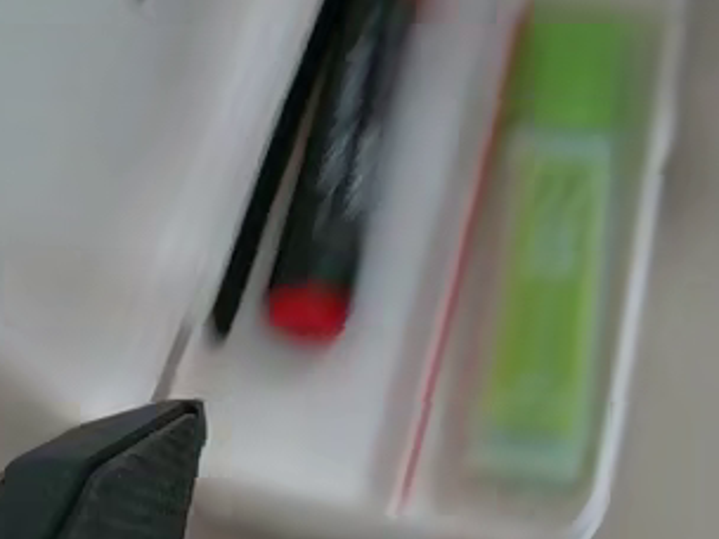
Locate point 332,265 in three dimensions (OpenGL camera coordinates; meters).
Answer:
(-0.005, 0.000, -0.200)

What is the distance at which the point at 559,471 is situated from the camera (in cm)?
18.5

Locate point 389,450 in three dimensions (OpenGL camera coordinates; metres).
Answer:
(0.006, -0.039, -0.198)

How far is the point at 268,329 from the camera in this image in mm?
212

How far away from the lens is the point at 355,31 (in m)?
0.222

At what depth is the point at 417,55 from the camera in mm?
239

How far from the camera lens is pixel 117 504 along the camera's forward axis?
0.077 meters

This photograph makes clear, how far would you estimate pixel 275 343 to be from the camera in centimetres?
21.1

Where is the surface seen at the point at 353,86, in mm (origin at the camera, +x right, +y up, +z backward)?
(-1, 41, -216)

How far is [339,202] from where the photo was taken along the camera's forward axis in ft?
0.671

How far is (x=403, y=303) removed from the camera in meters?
0.212

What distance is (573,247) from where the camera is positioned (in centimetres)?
20.7
